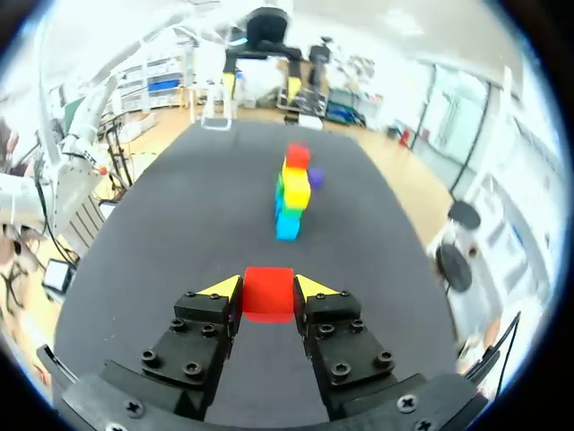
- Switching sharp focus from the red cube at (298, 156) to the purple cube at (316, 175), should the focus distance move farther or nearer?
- Farther
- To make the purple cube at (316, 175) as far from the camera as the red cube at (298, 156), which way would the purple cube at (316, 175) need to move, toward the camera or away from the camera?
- Toward the camera
